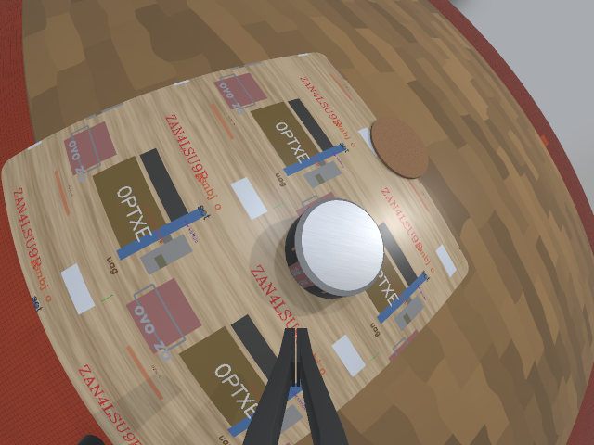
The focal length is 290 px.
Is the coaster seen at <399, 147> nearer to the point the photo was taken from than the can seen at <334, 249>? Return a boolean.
False
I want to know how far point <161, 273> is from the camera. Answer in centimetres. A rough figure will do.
21 centimetres.
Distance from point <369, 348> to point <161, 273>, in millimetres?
196 millimetres.
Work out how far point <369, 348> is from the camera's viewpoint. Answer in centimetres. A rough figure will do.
25 centimetres.
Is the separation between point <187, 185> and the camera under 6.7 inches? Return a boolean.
False
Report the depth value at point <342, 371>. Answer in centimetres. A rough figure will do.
24 centimetres.
